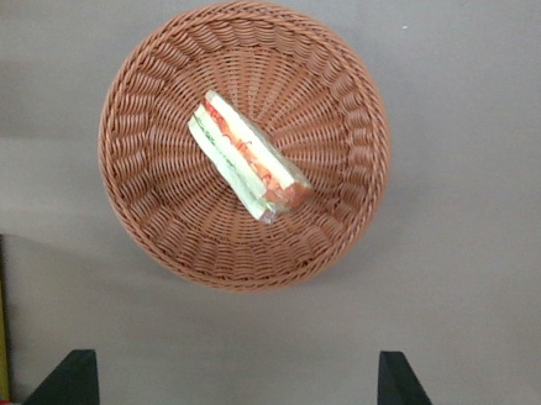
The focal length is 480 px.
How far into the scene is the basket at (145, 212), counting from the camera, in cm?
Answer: 52.1 centimetres
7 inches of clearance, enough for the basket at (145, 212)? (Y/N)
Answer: N
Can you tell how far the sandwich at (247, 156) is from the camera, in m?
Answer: 0.441 metres
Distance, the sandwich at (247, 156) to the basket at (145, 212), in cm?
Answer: 15.1 centimetres
